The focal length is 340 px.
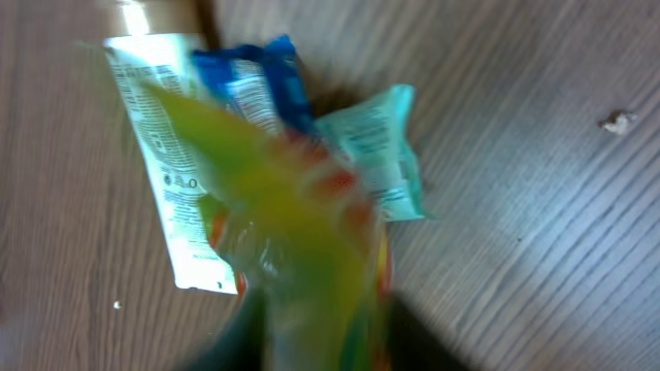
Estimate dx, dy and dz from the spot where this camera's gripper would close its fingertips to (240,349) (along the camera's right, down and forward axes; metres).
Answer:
(-0.018, 0.000, -0.026)

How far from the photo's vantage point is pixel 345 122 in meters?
0.188

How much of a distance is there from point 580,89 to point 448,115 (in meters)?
0.072

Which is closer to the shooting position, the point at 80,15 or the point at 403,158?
the point at 403,158

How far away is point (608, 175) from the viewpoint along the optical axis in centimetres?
19.9

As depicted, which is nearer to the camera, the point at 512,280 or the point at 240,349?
the point at 240,349

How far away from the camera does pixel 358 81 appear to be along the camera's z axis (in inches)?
8.00

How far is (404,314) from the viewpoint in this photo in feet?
0.265

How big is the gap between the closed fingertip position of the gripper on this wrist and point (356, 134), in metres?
0.110

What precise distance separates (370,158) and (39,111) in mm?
247

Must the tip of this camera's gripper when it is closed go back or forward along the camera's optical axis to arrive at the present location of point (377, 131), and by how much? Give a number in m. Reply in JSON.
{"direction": "forward", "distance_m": 0.086}

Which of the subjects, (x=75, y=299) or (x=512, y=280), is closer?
(x=512, y=280)

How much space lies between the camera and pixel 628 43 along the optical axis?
0.576 ft

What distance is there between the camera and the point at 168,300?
0.287 m

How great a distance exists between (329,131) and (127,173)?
165 mm

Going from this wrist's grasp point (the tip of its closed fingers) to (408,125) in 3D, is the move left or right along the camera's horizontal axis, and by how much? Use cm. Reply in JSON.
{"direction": "right", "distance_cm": 5.1}

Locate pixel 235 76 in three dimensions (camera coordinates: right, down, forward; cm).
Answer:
(-4.7, -5.6, 17.3)

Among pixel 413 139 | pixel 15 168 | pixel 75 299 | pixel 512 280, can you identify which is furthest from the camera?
pixel 75 299

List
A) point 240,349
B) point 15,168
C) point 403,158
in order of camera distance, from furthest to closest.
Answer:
point 15,168, point 403,158, point 240,349

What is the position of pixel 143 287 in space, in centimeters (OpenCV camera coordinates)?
(-15.8, 8.9, 28.7)

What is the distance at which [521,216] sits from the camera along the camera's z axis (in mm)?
216

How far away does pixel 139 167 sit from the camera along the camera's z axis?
24.7 centimetres

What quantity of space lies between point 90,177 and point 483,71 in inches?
11.30

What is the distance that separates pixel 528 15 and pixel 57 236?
0.379 metres

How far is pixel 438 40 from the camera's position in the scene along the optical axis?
18.9cm

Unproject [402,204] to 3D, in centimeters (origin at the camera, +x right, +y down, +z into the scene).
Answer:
(4.2, 1.1, 18.6)

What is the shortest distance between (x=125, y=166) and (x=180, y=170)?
0.073m
